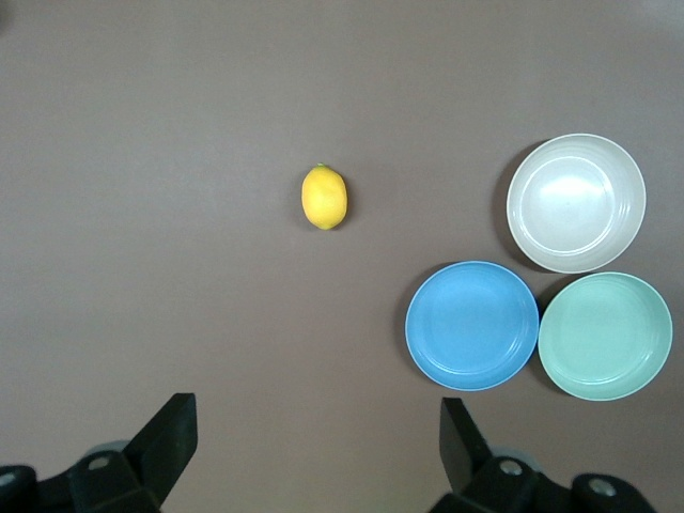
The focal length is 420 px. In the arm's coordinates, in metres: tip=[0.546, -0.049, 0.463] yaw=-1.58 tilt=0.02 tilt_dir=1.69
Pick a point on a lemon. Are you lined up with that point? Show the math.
Lemon: pixel (324, 191)
Going straight down, the gripper lands at: (345, 274)
Offset right in the image ≈ -0.024 m
Offset up in the image ≈ 0.120 m
Image right, in the arm's axes = (cos(yaw), sin(yaw)) = (cos(-1.58), sin(-1.58)) = (-0.009, -1.000)
Image up, in the arm's axes = (-sin(yaw), cos(yaw)) = (1.000, -0.009)
Move = offset right · image right + offset up · image up = -0.024 · (-0.009, -1.000) + 0.120 · (1.000, -0.009) = (0.120, 0.023) m
Target = tip + move = (0.546, -0.049) + (0.120, 0.023) = (0.666, -0.026) m
Distance to move = √(0.120² + 0.023²) = 0.122 m
Lined up (within 0.02 m)? 0.122 ≥ 0.02, so no
